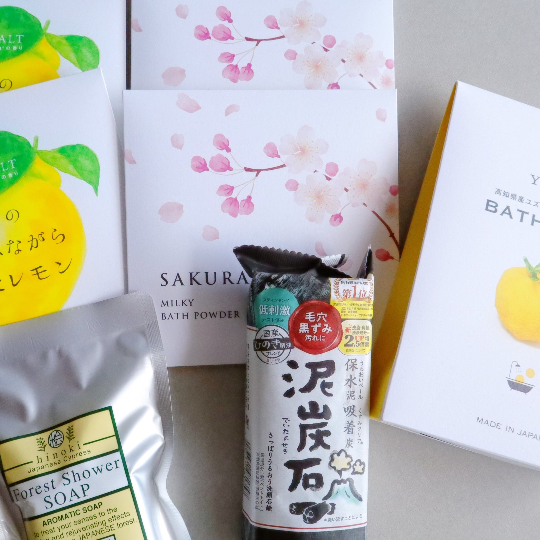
(1) What is the depth value of the teal circular badge seen at x=274, y=307?
A: 60.6 centimeters B: 13.2 centimeters C: 129.8 centimeters D: 28.3 centimeters
Solution: D: 28.3 centimeters
(2) What's the depth to the red circular badge seen at x=315, y=327?
A: 58.8 centimeters B: 6.5 centimeters C: 13.5 centimeters D: 28.2 centimeters
Solution: D: 28.2 centimeters
(3) What's the camera's distance to the cherry blossom pattern box seen at x=251, y=199?
A: 68.9 centimeters B: 31.4 centimeters
Solution: B: 31.4 centimeters
(4) Depth of the barcode seen at x=247, y=471 from the viewer?
A: 14.0 centimeters B: 62.1 centimeters C: 130.8 centimeters D: 29.4 centimeters
Solution: D: 29.4 centimeters
(5) What's the distance to the spot at pixel x=259, y=264 from the camera position?
A: 109.7 centimeters B: 70.9 centimeters C: 29.5 centimeters D: 45.8 centimeters
Solution: C: 29.5 centimeters
(6) I'm wondering how far the cherry blossom pattern box seen at x=251, y=199 is from the red circular badge seen at x=315, y=327.
A: 4.7 centimeters B: 7.5 centimeters
Solution: B: 7.5 centimeters
(7) please estimate depth for the spot at pixel x=265, y=274
A: 179.3 centimeters B: 28.7 centimeters C: 52.9 centimeters D: 97.4 centimeters
Solution: B: 28.7 centimeters
